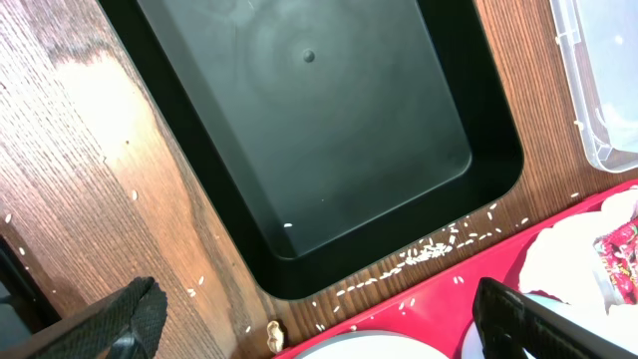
<question>Find which of the surface at 83,32 and the surface at 318,313 lies farther from the camera.</question>
<answer>The surface at 318,313</answer>
<question>Which one is closer to the lens, the surface at 491,174 or the surface at 493,248, in this image?</question>
<answer>The surface at 491,174</answer>
<question>At what distance from the camera does the surface at 347,242 appear? No need to be exact.</question>
<answer>Roughly 23 centimetres</answer>
